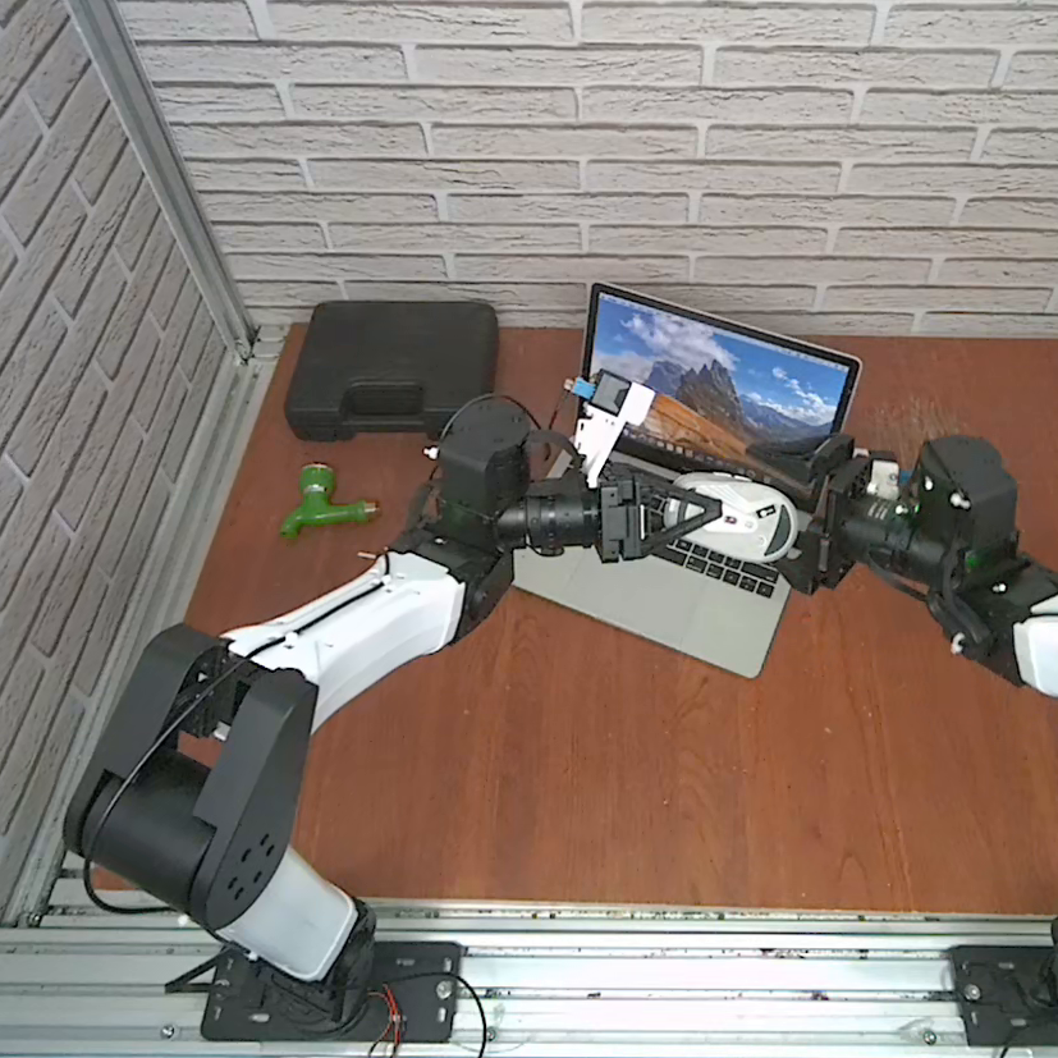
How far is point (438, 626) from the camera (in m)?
0.630
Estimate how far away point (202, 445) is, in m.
1.167
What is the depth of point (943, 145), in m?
1.053
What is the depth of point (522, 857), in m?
0.832
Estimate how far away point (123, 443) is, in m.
0.995
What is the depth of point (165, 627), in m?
0.991
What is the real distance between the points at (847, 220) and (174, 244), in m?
0.809
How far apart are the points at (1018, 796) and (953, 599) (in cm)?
31.9
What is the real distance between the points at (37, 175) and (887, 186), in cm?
87.8
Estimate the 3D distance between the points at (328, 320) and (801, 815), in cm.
79.8
